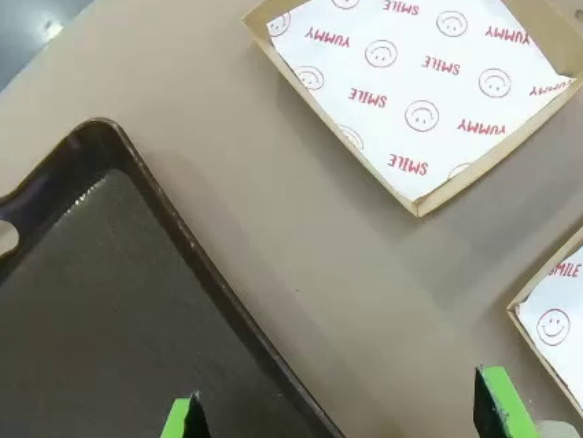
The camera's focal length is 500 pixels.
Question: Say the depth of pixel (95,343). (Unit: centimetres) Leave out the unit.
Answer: 26.4

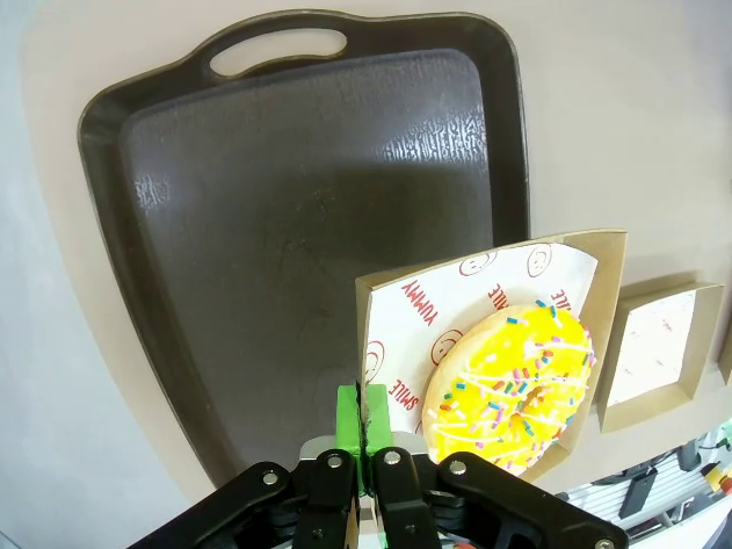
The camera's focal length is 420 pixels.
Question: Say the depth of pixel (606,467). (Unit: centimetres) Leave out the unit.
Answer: 41.4

